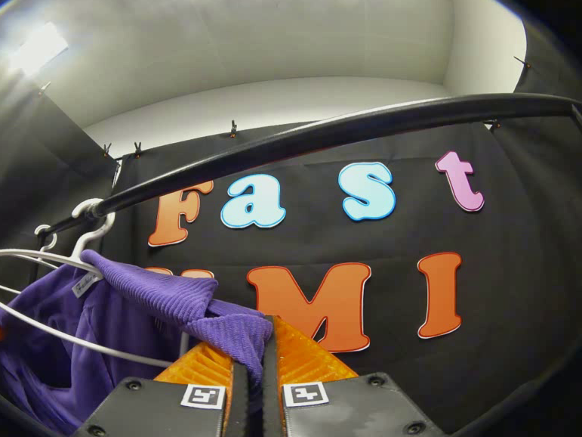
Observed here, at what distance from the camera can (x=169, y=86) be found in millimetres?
1828

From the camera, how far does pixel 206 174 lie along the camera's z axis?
16.4 cm

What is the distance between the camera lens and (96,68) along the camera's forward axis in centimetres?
133.2

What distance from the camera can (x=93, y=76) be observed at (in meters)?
1.415

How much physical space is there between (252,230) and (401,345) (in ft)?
2.147

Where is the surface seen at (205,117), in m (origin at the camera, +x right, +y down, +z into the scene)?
(-0.687, -0.963, 1.777)

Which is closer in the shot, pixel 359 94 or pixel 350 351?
pixel 350 351

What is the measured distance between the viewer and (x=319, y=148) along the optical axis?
13.8cm

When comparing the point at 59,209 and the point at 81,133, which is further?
the point at 81,133

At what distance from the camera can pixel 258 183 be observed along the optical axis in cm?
90.9

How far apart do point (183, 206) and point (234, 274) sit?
40.4cm

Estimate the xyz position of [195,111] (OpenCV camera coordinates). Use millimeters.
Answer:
(-820, -1087, 1843)

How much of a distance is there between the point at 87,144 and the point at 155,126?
3.645 ft

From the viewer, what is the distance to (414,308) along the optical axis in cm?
62.2

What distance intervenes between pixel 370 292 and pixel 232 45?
2.126m

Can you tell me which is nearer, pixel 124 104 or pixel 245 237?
pixel 245 237

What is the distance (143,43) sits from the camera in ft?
4.120

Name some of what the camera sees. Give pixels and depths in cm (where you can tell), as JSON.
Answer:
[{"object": "white hanger", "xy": [16, 289]}, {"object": "black rail", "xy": [340, 133], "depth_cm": 12.8}]
